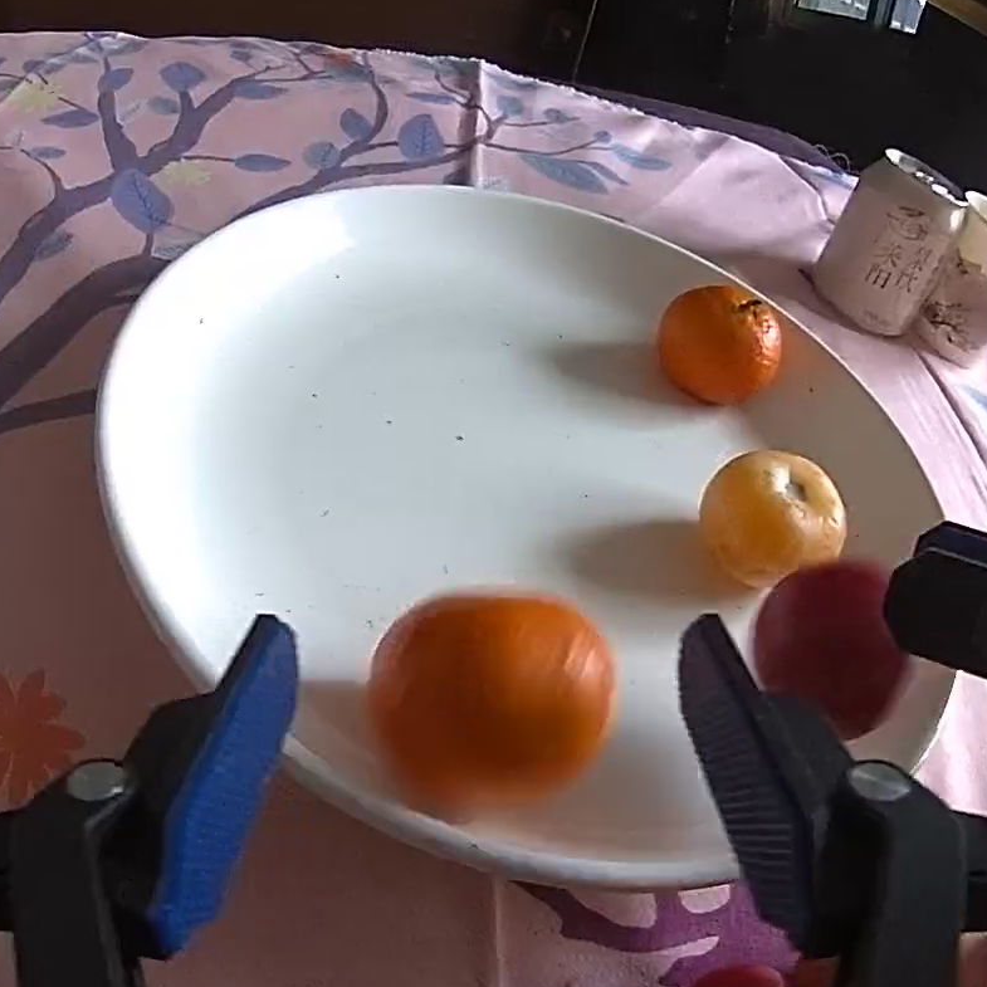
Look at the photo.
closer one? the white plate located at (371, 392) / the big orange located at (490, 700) the big orange
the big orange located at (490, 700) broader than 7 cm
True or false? false
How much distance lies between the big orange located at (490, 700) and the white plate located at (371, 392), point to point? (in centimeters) ~13.1 cm
